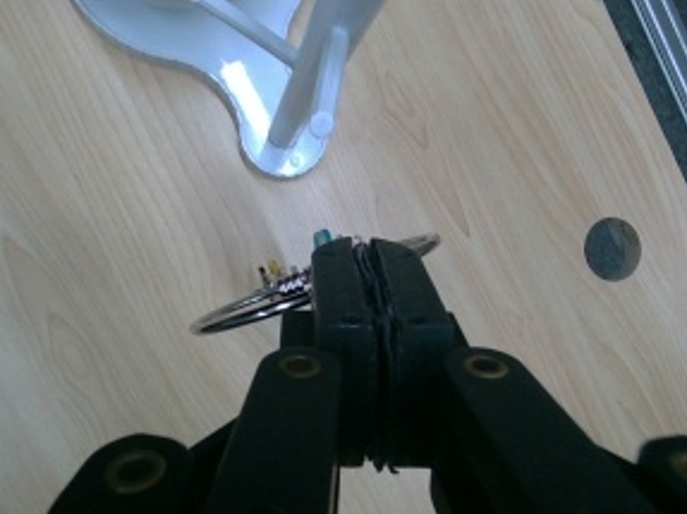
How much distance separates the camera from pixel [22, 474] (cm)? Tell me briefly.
Pixel [22, 474] lies at roughly 31.3 cm from the camera.

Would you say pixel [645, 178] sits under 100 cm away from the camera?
yes

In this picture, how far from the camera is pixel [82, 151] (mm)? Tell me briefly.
In this image, the depth of pixel [82, 151] is roughly 325 mm.

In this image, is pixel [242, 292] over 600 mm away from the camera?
no

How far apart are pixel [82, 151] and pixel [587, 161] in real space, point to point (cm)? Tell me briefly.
The 3D distance between pixel [82, 151] and pixel [587, 161] comes to 36.3 cm.

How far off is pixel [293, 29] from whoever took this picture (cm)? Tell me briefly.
Looking through the camera, pixel [293, 29] is about 35.8 cm away.

